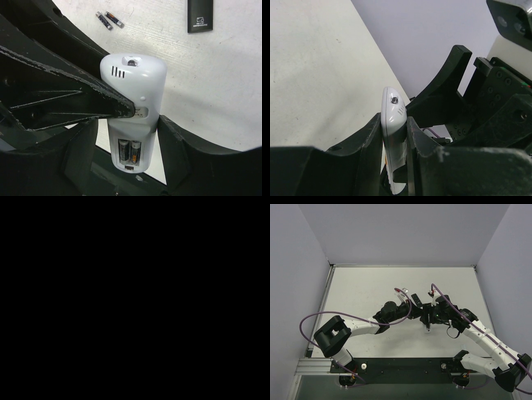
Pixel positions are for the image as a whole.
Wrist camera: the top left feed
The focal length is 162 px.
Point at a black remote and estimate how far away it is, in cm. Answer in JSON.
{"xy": [200, 15], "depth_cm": 26.0}
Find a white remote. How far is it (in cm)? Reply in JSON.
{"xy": [133, 87], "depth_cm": 10.1}
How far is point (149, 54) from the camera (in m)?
0.31
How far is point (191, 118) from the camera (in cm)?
29.7
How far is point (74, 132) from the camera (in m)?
0.10
